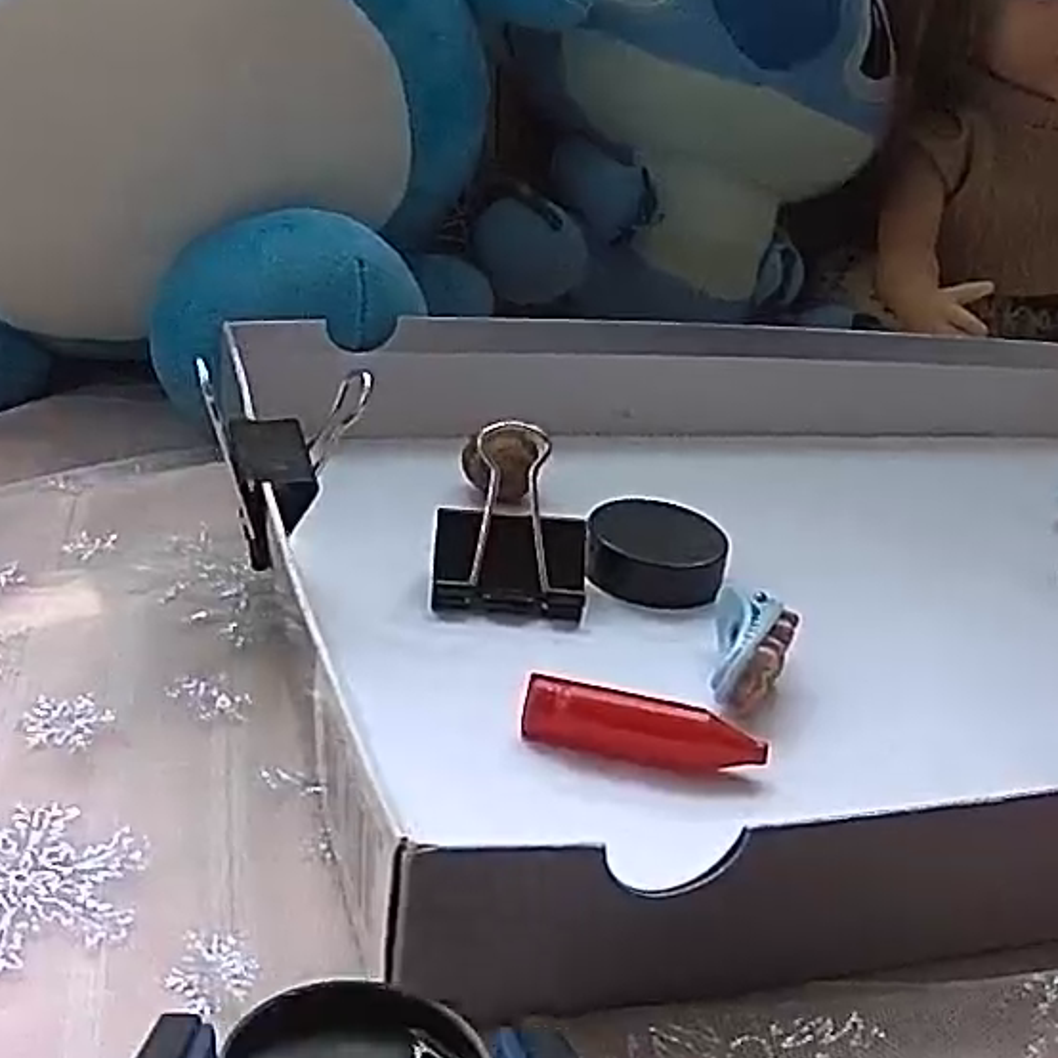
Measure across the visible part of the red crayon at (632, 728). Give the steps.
Real size ≈ 4.6 cm
Endpoints: (524, 706), (767, 757)
Apparent size = √((767 − 524)² + (757 − 706)²) = 248 px
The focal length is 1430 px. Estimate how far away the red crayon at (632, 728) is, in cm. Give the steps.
Distance from the camera = focal length × real size / apparent size = 1430 × 4.6 / 248 = 26.5 cm
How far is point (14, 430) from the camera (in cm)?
40.8
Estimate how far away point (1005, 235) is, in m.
0.48
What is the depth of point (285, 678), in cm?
28.1
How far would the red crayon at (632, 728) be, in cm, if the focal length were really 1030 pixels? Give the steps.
Distance from the camera = focal length × real size / apparent size = 1030 × 4.6 / 248 = 19.1 cm
